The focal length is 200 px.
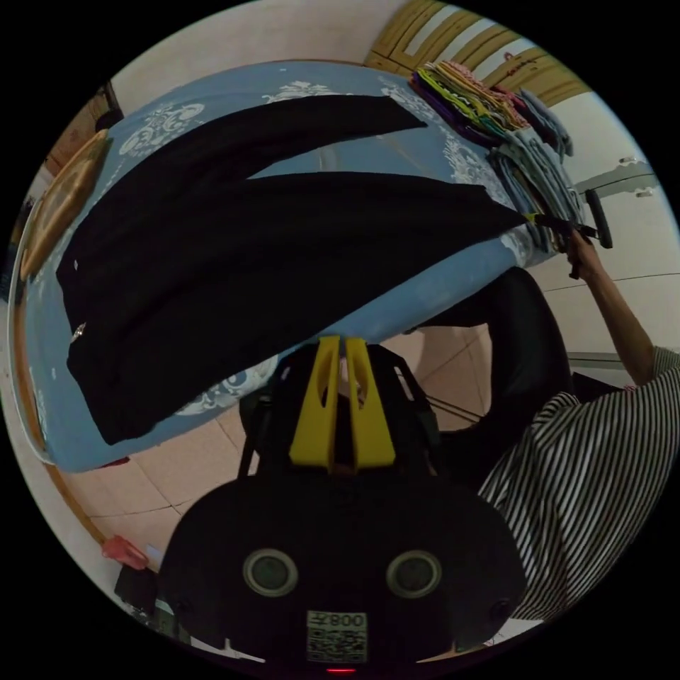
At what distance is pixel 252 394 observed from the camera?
0.270 meters

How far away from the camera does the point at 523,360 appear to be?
0.366m

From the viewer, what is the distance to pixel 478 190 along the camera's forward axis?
0.996ft

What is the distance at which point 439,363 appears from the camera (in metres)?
1.140

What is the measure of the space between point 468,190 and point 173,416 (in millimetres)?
683

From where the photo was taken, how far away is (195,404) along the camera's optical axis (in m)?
0.238

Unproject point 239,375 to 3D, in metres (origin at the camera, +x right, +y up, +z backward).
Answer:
(-0.145, -0.039, -0.252)

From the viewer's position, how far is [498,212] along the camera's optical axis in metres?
0.321

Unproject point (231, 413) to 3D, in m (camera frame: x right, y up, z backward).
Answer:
(-0.485, -0.285, -0.759)

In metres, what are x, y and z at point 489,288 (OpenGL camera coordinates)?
(0.418, 0.168, -0.468)

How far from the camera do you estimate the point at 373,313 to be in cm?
31.1

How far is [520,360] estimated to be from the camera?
0.371m

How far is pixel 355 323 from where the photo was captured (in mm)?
299
